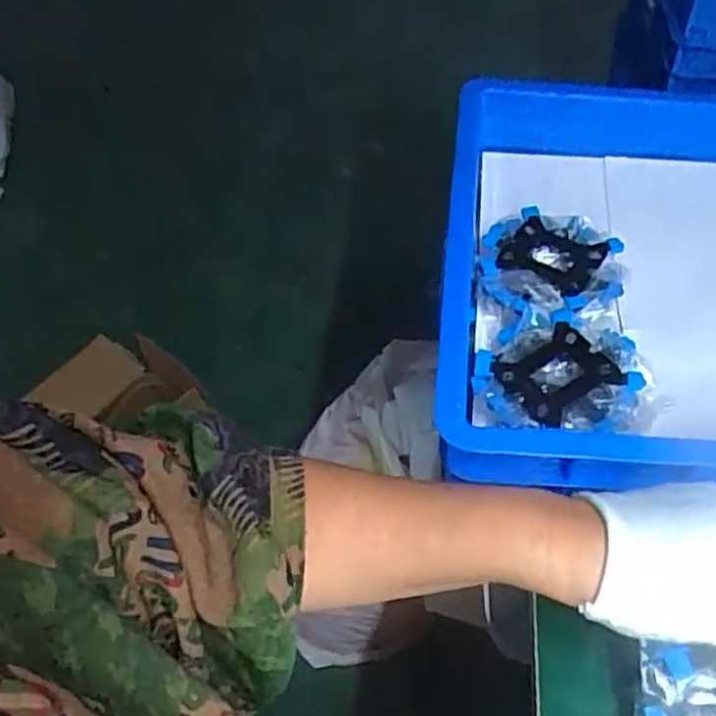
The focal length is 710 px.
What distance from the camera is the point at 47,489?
0.949 ft

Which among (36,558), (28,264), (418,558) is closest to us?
(36,558)

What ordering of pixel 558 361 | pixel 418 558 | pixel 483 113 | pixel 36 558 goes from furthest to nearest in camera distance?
pixel 483 113
pixel 558 361
pixel 418 558
pixel 36 558

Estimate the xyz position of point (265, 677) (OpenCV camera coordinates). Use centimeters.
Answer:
(-4.9, 17.3, 36.8)

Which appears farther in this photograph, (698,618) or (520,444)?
(520,444)

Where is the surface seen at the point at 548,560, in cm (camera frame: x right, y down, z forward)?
(9.2, 9.9, 32.5)

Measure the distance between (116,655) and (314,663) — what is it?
91.5 cm

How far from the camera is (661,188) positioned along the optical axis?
0.670 meters

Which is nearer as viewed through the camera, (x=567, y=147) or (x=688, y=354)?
(x=688, y=354)

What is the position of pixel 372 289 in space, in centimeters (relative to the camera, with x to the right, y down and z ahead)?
(5.3, -19.2, 216.2)

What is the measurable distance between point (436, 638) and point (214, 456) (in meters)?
0.843

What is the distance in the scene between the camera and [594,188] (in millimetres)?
688

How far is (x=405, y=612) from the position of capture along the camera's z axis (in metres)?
1.080

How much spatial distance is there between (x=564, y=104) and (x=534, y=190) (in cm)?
8.2

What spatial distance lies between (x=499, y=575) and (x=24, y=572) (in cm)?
21.2

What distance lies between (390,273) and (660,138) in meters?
1.439

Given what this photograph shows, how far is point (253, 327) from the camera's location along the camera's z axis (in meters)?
2.312

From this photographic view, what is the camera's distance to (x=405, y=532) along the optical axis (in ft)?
1.170

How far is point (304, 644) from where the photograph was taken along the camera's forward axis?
1.107 meters

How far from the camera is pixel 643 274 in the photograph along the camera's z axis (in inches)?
22.95

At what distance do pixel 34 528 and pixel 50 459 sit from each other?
0.046 metres

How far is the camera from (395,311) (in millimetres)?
2176

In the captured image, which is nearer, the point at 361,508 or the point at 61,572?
the point at 61,572
